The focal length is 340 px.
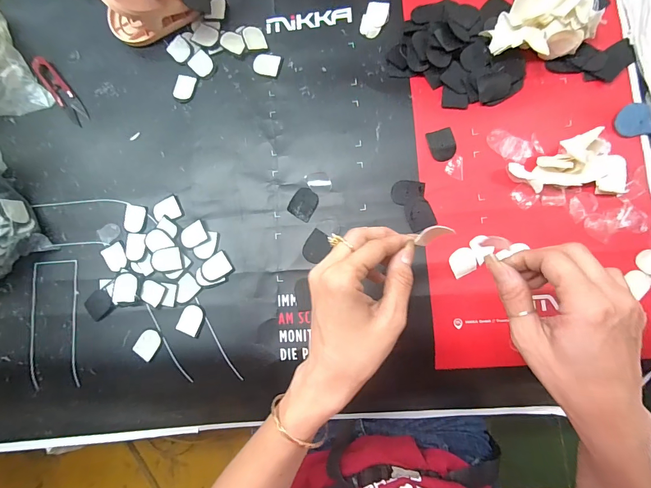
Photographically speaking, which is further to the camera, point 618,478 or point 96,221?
point 96,221

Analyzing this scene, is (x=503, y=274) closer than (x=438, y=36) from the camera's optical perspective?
Yes

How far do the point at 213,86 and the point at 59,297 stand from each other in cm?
29.6

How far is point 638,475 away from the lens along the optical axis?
0.226 meters

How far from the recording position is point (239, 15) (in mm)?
402

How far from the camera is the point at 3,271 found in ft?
1.251

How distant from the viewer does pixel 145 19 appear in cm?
38.2

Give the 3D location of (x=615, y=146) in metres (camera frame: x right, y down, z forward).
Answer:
(0.293, -0.098, 0.347)

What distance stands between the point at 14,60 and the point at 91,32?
0.290 feet

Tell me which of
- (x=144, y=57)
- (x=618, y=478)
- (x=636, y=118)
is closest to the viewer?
(x=618, y=478)

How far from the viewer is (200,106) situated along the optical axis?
0.397m

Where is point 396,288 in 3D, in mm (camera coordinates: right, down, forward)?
(51, 31, 246)

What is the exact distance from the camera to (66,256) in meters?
0.389

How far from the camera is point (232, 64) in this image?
398mm

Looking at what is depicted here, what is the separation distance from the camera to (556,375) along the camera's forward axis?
0.224 m

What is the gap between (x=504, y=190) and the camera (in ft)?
1.160

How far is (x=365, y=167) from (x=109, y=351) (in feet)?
1.125

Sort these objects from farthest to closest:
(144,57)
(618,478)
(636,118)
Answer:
1. (144,57)
2. (636,118)
3. (618,478)

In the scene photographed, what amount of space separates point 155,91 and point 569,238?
480 mm

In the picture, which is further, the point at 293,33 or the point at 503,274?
the point at 293,33

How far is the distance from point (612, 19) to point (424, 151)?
0.794ft

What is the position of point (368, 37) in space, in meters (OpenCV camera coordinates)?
(0.049, -0.231, 0.384)

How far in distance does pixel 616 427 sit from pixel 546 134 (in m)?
0.273
